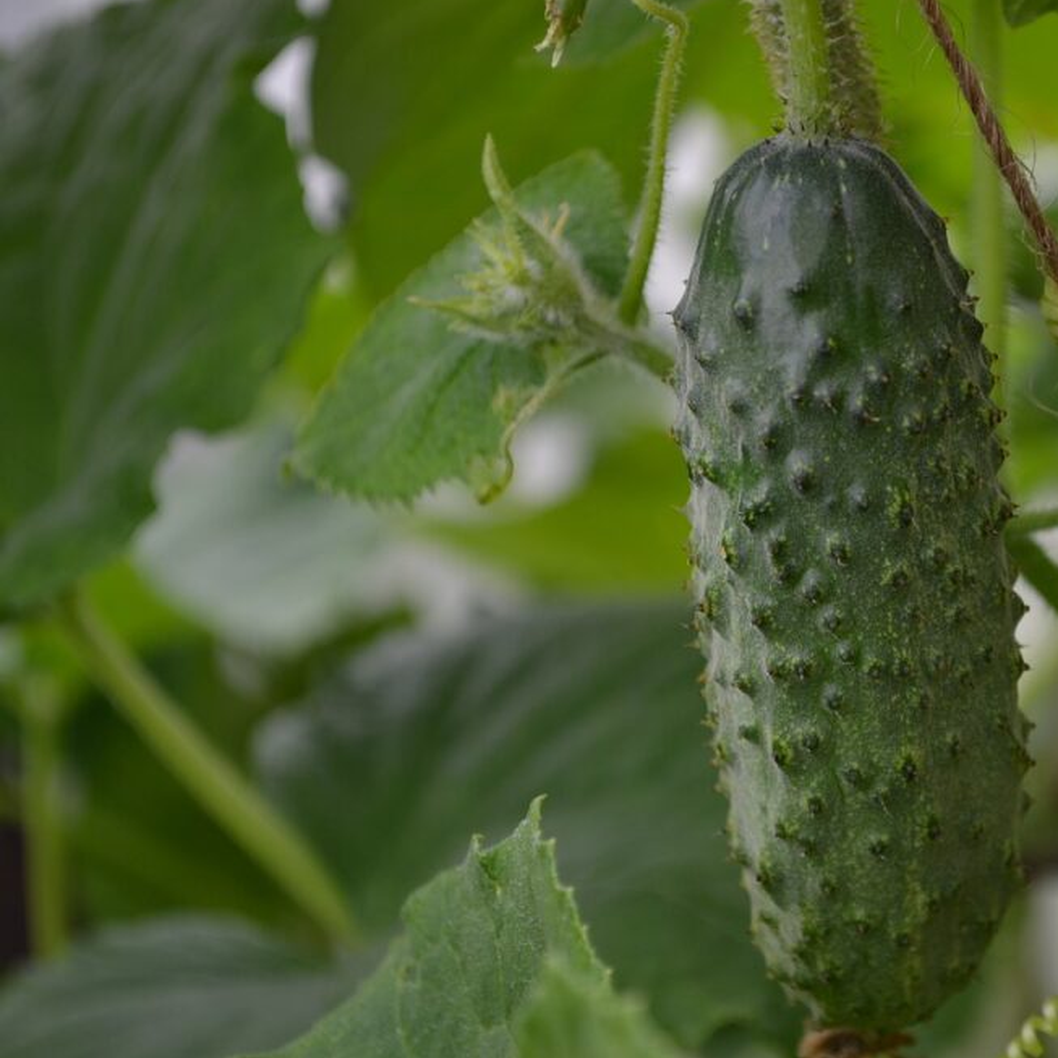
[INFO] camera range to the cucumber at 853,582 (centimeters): 30.2
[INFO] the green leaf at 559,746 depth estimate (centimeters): 54.5
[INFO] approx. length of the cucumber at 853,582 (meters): 0.098
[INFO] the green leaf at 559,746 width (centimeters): 11.4
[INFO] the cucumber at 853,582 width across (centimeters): 3.5
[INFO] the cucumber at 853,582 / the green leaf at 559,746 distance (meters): 0.252
